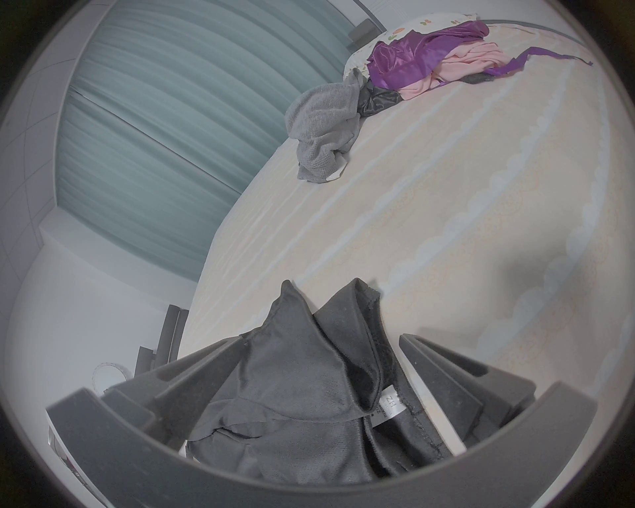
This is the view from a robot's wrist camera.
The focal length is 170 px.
(1) What's the as-the-crow-flies distance from the surface at x=223, y=216 to the surface at x=436, y=269? Give it in m.
Solution: 1.860 metres
(2) From this vantage point, how far off is the surface at x=436, y=269? Give it in m.
Solution: 0.111 metres
(3) Tell me the distance from the viewpoint to the surface at x=298, y=211. Give it in m.
Solution: 0.308 metres
